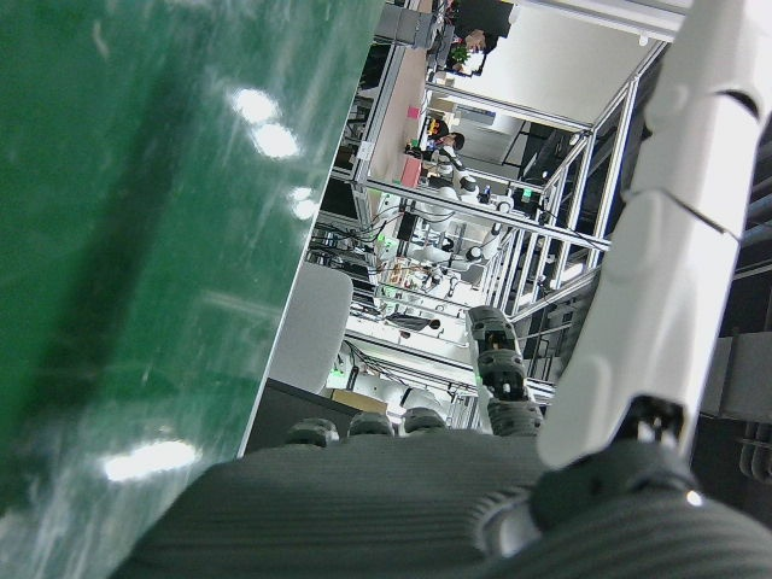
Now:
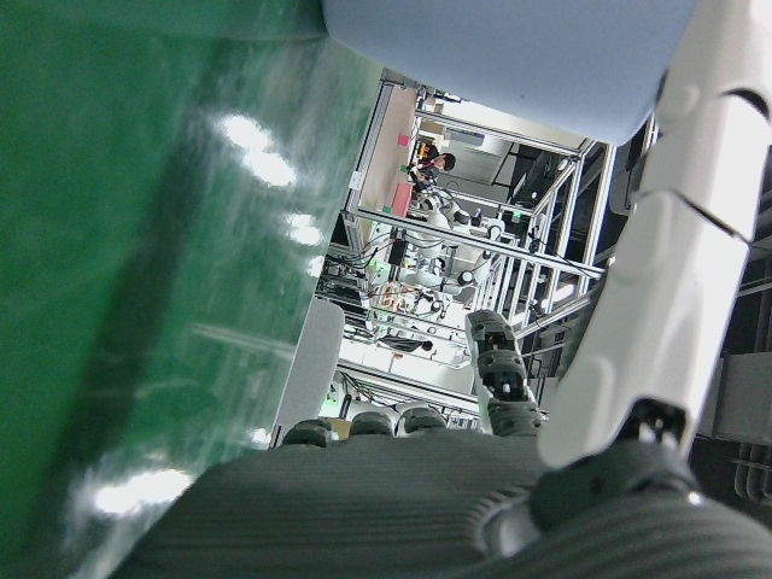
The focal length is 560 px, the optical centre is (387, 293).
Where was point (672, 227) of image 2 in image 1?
moved
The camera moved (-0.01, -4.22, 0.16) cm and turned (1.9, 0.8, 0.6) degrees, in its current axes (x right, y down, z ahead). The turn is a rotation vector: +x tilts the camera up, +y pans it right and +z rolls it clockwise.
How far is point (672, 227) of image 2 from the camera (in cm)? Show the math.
In image 1: it moved, so can't triangulate
Depth by eye ≈ 8.0 cm
